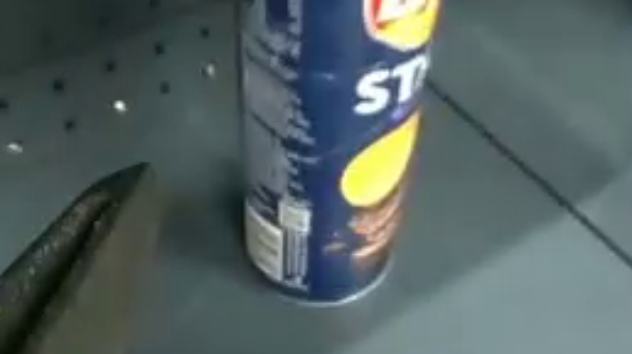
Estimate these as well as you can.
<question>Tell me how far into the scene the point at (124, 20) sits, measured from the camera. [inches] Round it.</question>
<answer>15 in</answer>
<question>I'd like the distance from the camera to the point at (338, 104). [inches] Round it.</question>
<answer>10 in</answer>
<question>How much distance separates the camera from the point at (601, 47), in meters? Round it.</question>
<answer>0.46 m</answer>
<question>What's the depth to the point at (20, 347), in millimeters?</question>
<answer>92 mm</answer>
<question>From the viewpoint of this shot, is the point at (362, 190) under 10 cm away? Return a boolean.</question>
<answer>false</answer>
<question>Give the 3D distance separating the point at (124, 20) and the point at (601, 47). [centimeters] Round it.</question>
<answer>26 cm</answer>
